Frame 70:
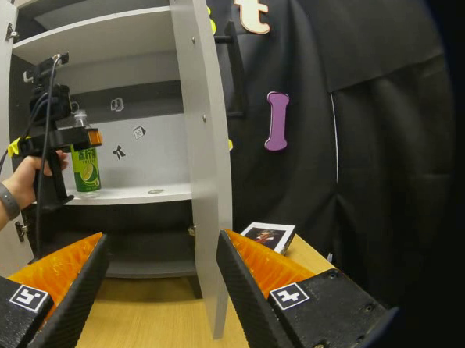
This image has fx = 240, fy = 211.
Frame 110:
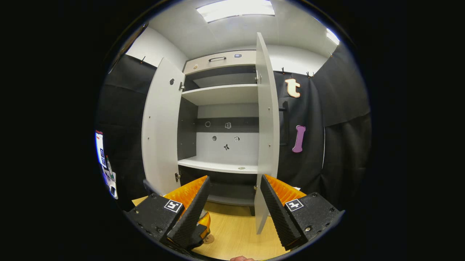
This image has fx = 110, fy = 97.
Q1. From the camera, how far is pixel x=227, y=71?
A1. 0.556 m

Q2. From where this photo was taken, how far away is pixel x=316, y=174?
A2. 0.850 m

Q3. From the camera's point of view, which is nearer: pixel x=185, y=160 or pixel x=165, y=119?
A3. pixel x=165, y=119

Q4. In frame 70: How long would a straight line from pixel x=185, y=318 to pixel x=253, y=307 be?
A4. 0.475 m

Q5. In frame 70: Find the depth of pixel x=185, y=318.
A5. 0.434 m

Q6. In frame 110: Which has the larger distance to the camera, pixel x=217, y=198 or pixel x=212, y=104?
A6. pixel x=212, y=104

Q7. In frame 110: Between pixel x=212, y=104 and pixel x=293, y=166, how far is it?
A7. 0.980 m

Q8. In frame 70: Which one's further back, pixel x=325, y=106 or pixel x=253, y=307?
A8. pixel x=325, y=106

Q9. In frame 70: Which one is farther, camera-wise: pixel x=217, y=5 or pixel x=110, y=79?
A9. pixel x=217, y=5

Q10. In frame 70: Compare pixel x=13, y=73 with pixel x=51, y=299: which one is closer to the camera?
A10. pixel x=51, y=299

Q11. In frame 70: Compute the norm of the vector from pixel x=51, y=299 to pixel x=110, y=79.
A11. 0.808 m

